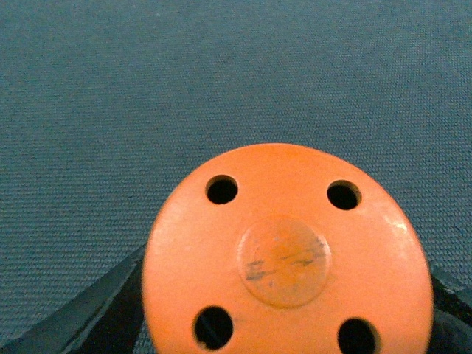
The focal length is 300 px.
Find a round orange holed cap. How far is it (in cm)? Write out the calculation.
Position in the image: (281, 251)
Edge pixels: (147, 248), (422, 248)
Span in the image = 422 - 147 = 275 px
True span ≈ 6.2 cm
Distance = focal length · true span / span in the image = 300 · 6.2 / 275 = 6.8 cm
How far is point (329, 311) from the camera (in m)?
0.061
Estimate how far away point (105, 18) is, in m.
0.229
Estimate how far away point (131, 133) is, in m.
0.164
